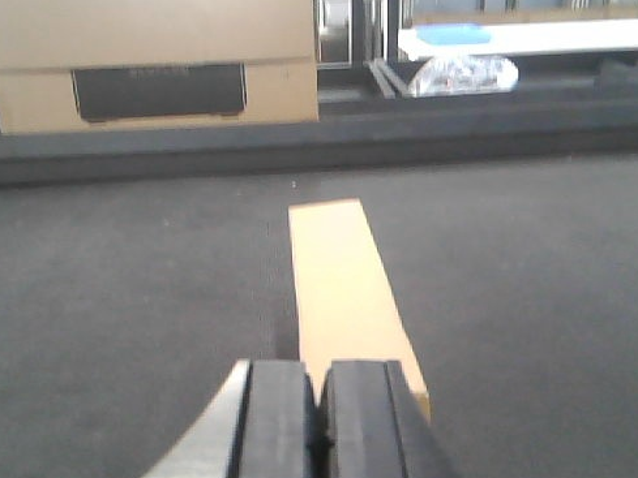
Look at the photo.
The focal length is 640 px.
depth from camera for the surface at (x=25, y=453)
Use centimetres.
45.0
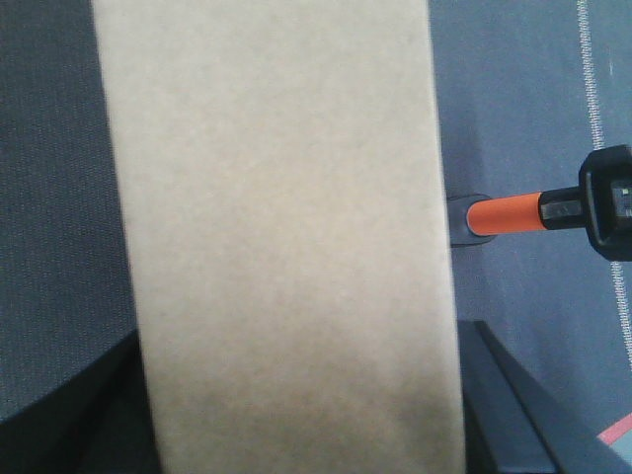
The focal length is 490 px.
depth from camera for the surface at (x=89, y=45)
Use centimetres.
28.8
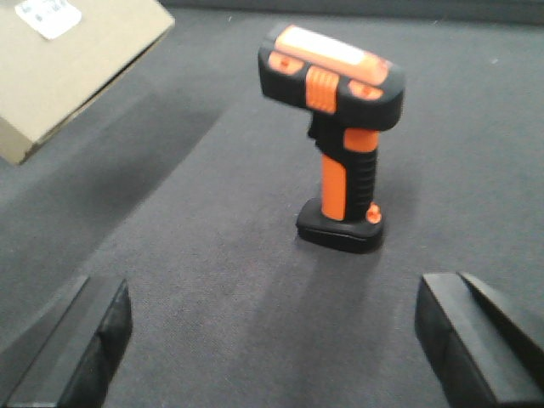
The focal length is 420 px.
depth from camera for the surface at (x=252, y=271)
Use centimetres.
37.2
